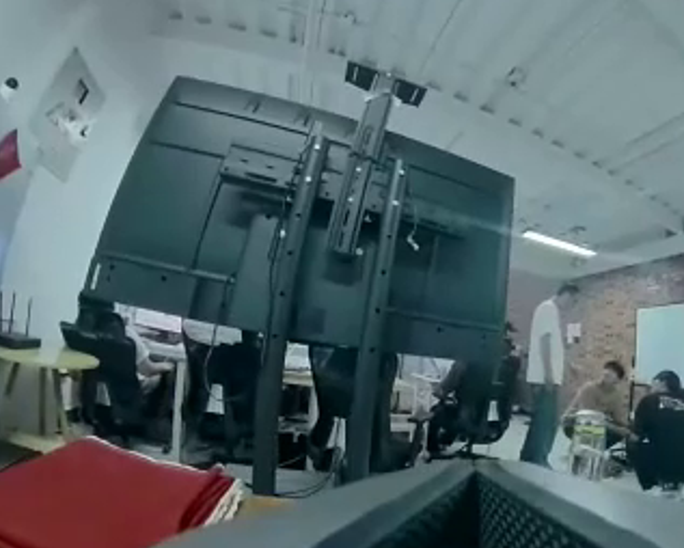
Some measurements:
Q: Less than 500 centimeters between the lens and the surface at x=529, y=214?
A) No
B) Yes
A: B
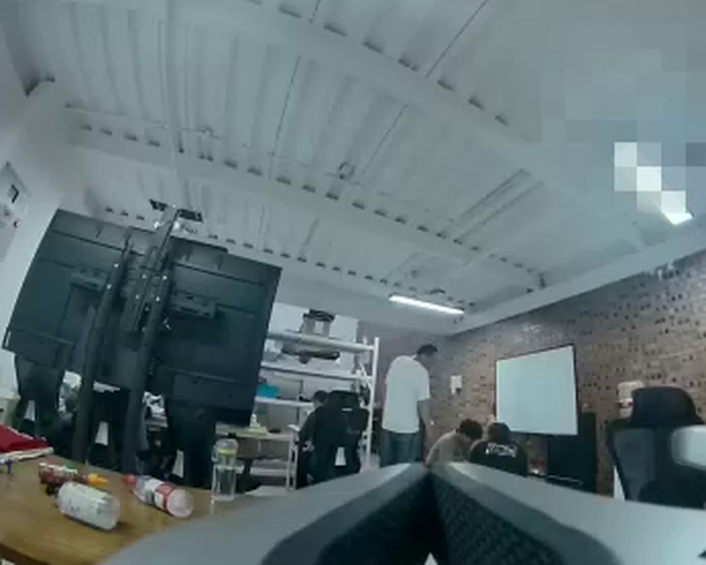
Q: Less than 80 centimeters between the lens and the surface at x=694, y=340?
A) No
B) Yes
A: A
